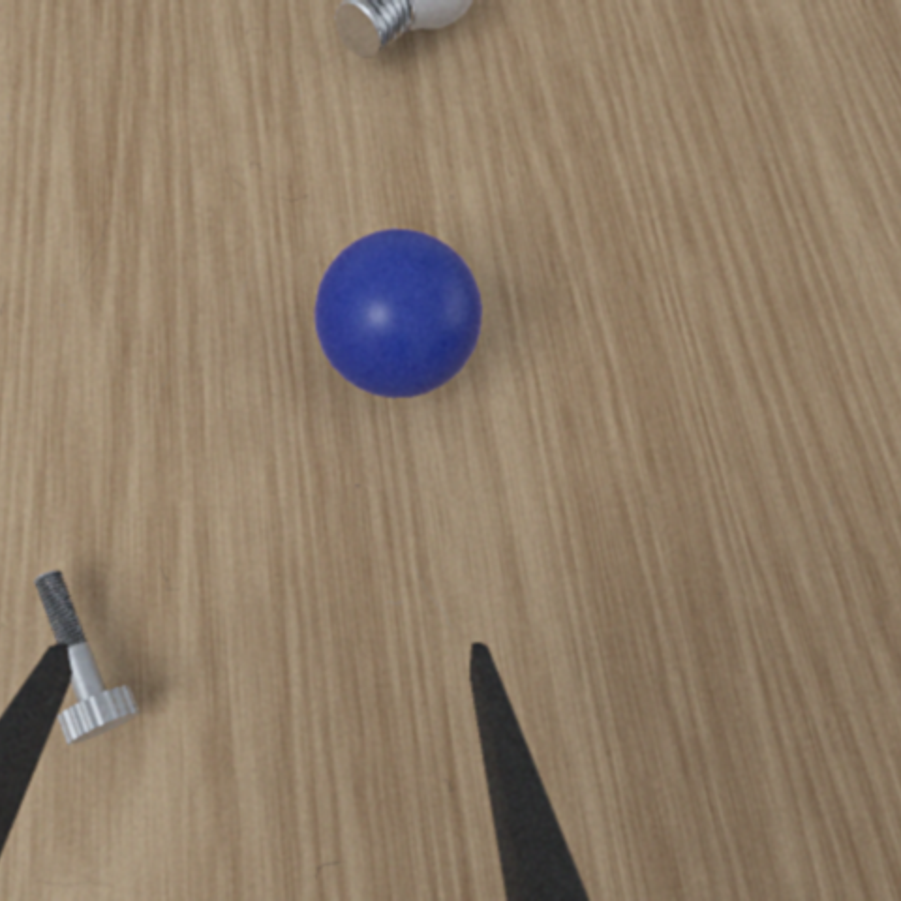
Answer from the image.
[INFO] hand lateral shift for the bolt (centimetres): left 3.9
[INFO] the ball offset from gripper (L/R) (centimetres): right 2.4
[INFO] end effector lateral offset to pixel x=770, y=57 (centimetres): right 15.9
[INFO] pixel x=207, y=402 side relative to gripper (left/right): left
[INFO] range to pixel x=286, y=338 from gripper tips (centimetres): 9.7
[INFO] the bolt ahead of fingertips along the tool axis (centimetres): 1.8
